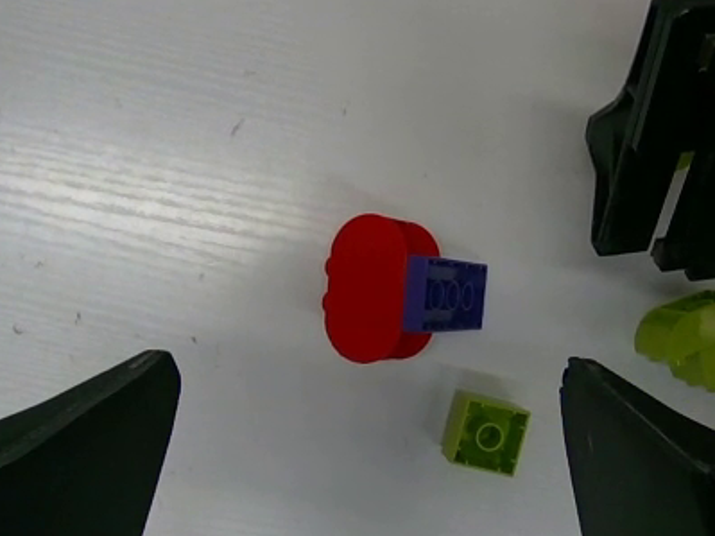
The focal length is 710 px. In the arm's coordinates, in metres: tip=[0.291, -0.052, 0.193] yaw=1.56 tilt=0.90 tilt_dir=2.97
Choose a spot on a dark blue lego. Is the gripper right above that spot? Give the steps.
Dark blue lego: at (443, 289)
Where the gripper would land: (303, 327)
Offset right in the image ≈ 0.058 m
Offset up in the image ≈ 0.018 m
Image right, in the arm's axes = (cos(yaw), sin(yaw)) = (cos(1.56), sin(1.56)) = (0.011, 1.000)
Image up, in the arm's axes = (-sin(yaw), cos(yaw)) = (-1.000, 0.011)
Move = offset right · image right + offset up · image up = 0.058 · (0.011, 1.000) + 0.018 · (-1.000, 0.011) = (-0.017, 0.058) m
Goal = tip + move = (0.291, -0.052) + (-0.017, 0.058) = (0.274, 0.006) m
Length of the move = √((-0.017)² + 0.058²) = 0.060 m
Lined up (within 0.02 m)? 0.060 ≥ 0.02, so no
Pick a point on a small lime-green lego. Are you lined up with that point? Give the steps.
Small lime-green lego: at (486, 429)
Where the gripper would land: (303, 327)
Offset right in the image ≈ 0.087 m
Offset up in the image ≈ -0.049 m
Image right, in the arm's axes = (cos(yaw), sin(yaw)) = (cos(1.56), sin(1.56)) = (0.011, 1.000)
Image up, in the arm's axes = (-sin(yaw), cos(yaw)) = (-1.000, 0.011)
Move = offset right · image right + offset up · image up = 0.087 · (0.011, 1.000) + (-0.049) · (-1.000, 0.011) = (0.050, 0.086) m
Goal = tip + move = (0.291, -0.052) + (0.050, 0.086) = (0.341, 0.034) m
Length of the move = √(0.050² + 0.086²) = 0.099 m
Lined up (within 0.02 m)? 0.099 ≥ 0.02, so no
